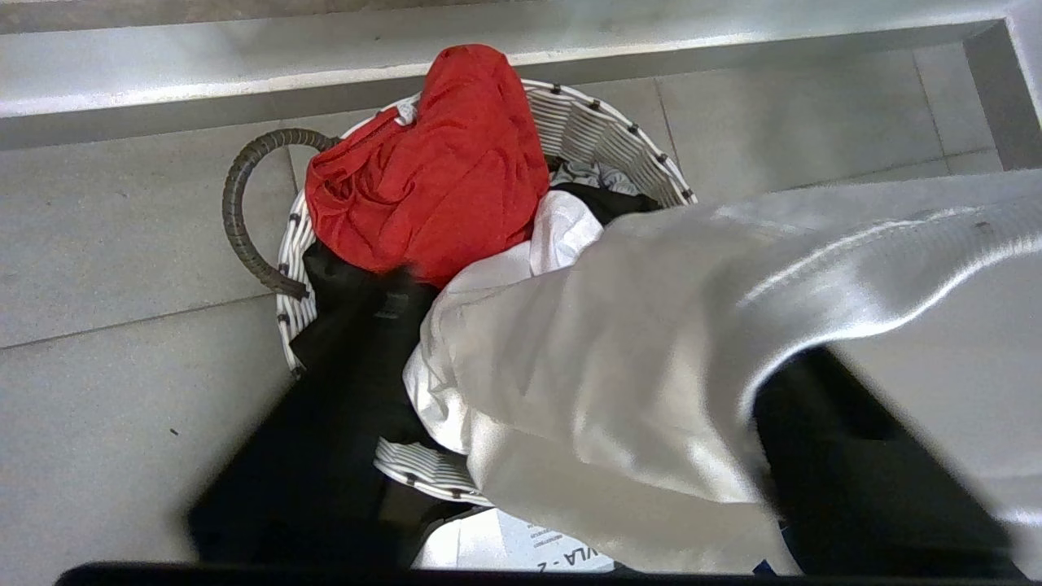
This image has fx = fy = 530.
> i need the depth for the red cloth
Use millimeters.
That's 407 mm.
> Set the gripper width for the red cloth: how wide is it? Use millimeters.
My estimate is 191 mm.
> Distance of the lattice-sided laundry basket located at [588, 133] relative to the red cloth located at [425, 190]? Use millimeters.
About 186 mm apart.
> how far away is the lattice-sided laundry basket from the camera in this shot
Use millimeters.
Roughly 505 mm from the viewpoint.
